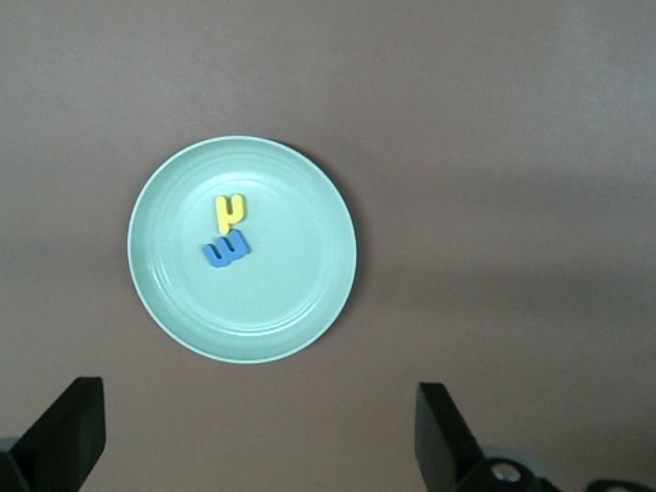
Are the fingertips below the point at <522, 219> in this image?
Yes.
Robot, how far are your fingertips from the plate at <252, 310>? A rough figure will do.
13 in from the fingertips.
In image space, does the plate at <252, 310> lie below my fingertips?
No.
